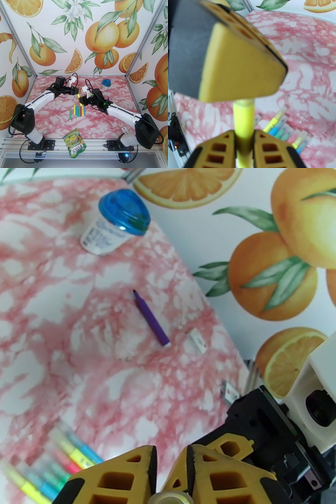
Between pixel (249, 476) and the purple pen at (150, 317), the one that comes first in depth is pixel (249, 476).
From the lens, pixel (186, 391) is about 442 millimetres away.
From where the picture was taken, pixel (16, 303) is about 255 millimetres away.
